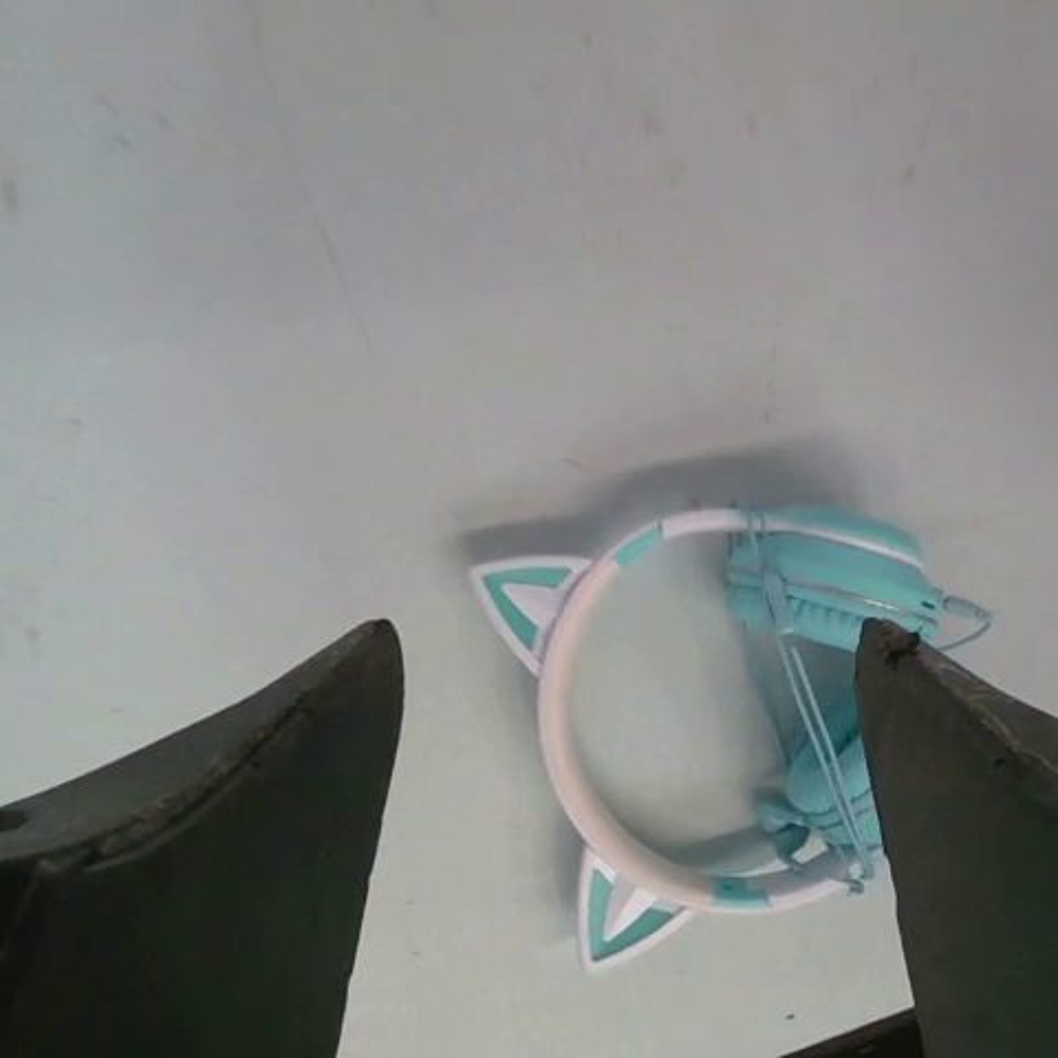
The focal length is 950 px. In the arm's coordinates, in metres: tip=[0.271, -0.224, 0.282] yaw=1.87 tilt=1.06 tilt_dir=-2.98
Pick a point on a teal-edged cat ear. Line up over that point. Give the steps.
Teal-edged cat ear: at (521, 585)
Spot straight below the gripper: (485, 671)
Offset right in the image ~ 0.013 m
Offset up in the image ~ 0.037 m
Image right, in the arm's axes = (cos(yaw), sin(yaw)) = (cos(1.87), sin(1.87)) = (-0.295, 0.956)
Image up, in the arm's axes = (-sin(yaw), cos(yaw)) = (-0.956, -0.295)
Move = offset right * image right + offset up * image up = 0.013 * (-0.295, 0.956) + 0.037 * (-0.956, -0.295) = (-0.039, 0.002) m
Target = tip + move = (0.271, -0.224) + (-0.039, 0.002) = (0.232, -0.222) m
Distance to move = sqrt((-0.039)**2 + 0.002**2) = 0.039 m
Already lined up (within 0.02 m)? 0.039 >= 0.02, so no
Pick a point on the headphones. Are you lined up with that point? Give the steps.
Headphones: at (825, 571)
Spot straight below the gripper: (485, 671)
Offset right in the image ~ 0.131 m
Offset up in the image ~ 0.039 m
Image right, in the arm's axes = (cos(yaw), sin(yaw)) = (cos(1.87), sin(1.87)) = (-0.295, 0.956)
Image up, in the arm's axes = (-sin(yaw), cos(yaw)) = (-0.956, -0.295)
Move = offset right * image right + offset up * image up = 0.131 * (-0.295, 0.956) + 0.039 * (-0.956, -0.295) = (-0.076, 0.114) m
Target = tip + move = (0.271, -0.224) + (-0.076, 0.114) = (0.195, -0.110) m
Distance to move = sqrt((-0.076)**2 + 0.114**2) = 0.137 m
Lined up (within 0.02 m)? 0.137 >= 0.02, so no
